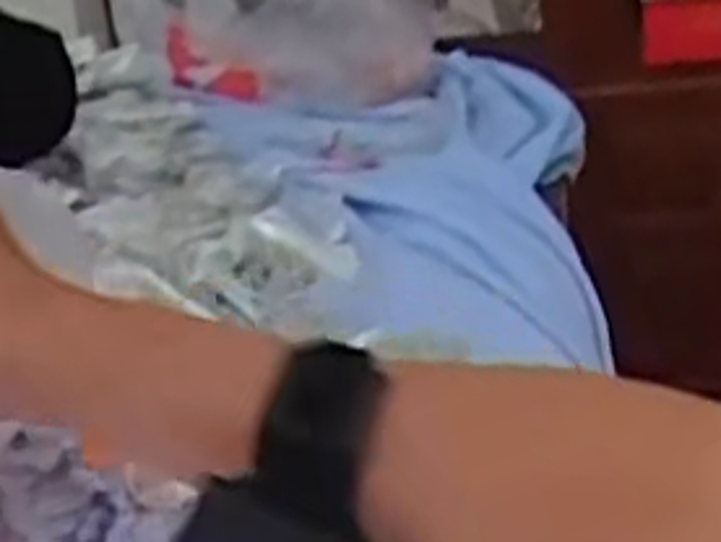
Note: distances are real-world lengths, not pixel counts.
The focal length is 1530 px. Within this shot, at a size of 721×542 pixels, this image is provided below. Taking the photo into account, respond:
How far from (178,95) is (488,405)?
100.4 cm

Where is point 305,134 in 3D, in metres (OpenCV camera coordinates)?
(-0.047, -0.118, 1.320)

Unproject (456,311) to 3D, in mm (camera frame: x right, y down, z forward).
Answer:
(63, 27, 1017)

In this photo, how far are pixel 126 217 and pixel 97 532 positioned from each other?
0.387 meters

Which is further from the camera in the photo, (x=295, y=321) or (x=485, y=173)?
(x=485, y=173)

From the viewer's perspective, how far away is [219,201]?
3.771 ft

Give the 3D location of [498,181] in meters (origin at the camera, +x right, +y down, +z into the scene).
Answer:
(0.104, -0.068, 1.169)

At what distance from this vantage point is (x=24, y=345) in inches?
19.19

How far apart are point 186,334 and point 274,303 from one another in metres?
0.518

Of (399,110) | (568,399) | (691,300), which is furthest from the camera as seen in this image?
(691,300)

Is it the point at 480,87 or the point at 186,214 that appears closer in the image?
the point at 186,214

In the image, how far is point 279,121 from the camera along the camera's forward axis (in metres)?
1.341

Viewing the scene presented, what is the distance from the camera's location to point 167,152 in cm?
126.1

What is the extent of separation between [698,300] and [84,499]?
46.07 inches

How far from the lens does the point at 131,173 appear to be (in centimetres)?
122.1

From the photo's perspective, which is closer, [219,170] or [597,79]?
[219,170]

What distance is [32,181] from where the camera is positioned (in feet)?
3.830

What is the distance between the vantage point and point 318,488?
47.4 cm

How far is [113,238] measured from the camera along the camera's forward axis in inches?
42.08

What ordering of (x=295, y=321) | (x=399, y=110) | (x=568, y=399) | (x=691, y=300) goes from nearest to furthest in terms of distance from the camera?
1. (x=568, y=399)
2. (x=295, y=321)
3. (x=399, y=110)
4. (x=691, y=300)

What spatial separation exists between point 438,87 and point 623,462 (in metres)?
0.986

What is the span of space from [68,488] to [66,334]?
0.333 meters

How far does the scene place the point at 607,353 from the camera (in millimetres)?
1044
